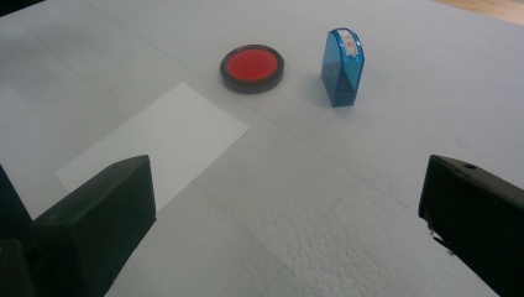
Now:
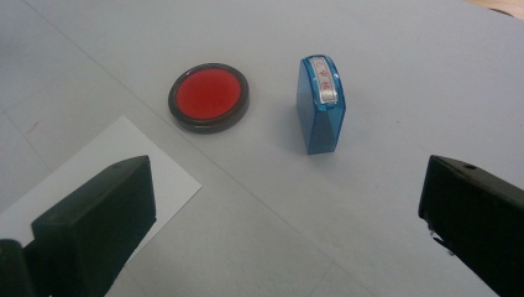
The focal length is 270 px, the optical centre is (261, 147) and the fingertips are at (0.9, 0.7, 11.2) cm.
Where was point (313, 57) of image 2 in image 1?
[338, 29]
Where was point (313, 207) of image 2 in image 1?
[339, 141]
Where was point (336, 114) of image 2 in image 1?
[357, 65]
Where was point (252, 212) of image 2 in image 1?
[291, 144]
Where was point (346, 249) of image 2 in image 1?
[367, 167]
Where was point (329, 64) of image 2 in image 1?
[352, 34]
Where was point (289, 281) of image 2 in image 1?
[324, 188]
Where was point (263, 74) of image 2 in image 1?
[293, 55]
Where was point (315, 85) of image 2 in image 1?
[342, 47]
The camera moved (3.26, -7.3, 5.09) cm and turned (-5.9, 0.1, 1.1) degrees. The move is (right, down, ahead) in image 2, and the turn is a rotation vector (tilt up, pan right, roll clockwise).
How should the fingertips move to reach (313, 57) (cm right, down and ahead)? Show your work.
Same point in image 1: (338, 29)
Lens distortion: small
Without the rotation = (338, 29) rotated by (5.9, -0.1, -1.1) degrees = (339, -7)
Shift in y = -7 − 57 = -64 px
Pixels from centre = -7 − 147 = -154 px
Depth = (focal length × move down − pixels from centre × move ahead) ÷ shift = (270 × (-7.3) − (-154) × 5.09) ÷ (-64) = (-1971 − (-783.86)) ÷ (-64) = -1187.14 ÷ (-64) = 18.5 cm
Right of the camera = (x − centre x) × depth ÷ focal length = (313 − 261) × 18.5 ÷ 270 = 3.6 cm
Down from the camera = (y − centre y) × depth ÷ focal length = (57 − 147) × 18.5 ÷ 270 = -6.2 cm
From the fingertips = (right, down, depth) − fingertips = (3.6, -6.2, 18.5) − (0.9, 0.7, 11.2) = (2.7, -6.9, 7.3) cm
Would the fingertips close on that exact spot? no
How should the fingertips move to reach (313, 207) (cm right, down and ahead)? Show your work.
Same point in image 1: (339, 141)
Lens distortion: small
Without the rotation = (339, 141) rotated by (5.9, -0.1, -1.1) degrees = (339, 112)
Shift in y = 112 − 207 = -95 px
Pixels from centre = 112 − 147 = -35 px
Depth = (focal length × move down − pixels from centre × move ahead) ÷ shift = (270 × (-7.3) − (-35) × 5.09) ÷ (-95) = (-1971 − (-178.15)) ÷ (-95) = -1792.85 ÷ (-95) = 18.9 cm
Right of the camera = (x − centre x) × depth ÷ focal length = (313 − 261) × 18.9 ÷ 270 = 3.6 cm
Down from the camera = (y − centre y) × depth ÷ focal length = (207 − 147) × 18.9 ÷ 270 = 4.2 cm
From the fingertips = (right, down, depth) − fingertips = (3.6, 4.2, 18.9) − (0.9, 0.7, 11.2) = (2.7, 3.5, 7.7) cm
Would the fingertips close on that exact spot? no
